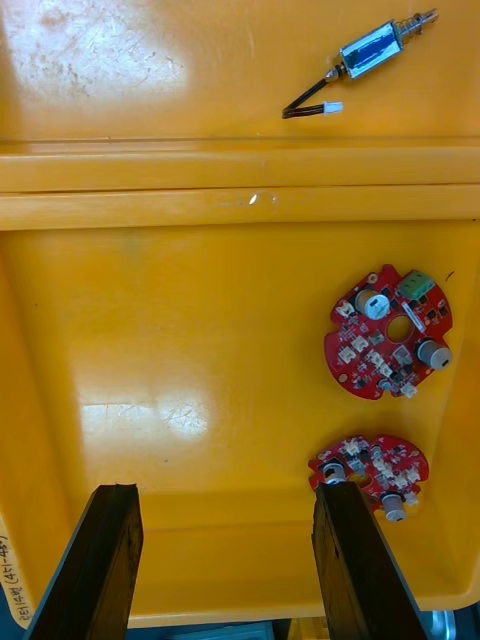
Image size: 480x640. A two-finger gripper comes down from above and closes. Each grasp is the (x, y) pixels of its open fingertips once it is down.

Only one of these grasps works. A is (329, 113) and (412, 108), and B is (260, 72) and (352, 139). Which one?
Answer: B

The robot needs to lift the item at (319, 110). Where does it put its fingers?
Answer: [[302, 141], [305, 83]]

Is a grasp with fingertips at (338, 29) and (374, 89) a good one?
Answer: Yes

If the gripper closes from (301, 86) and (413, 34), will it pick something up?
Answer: No

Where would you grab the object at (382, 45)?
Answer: [[342, 22], [367, 96]]

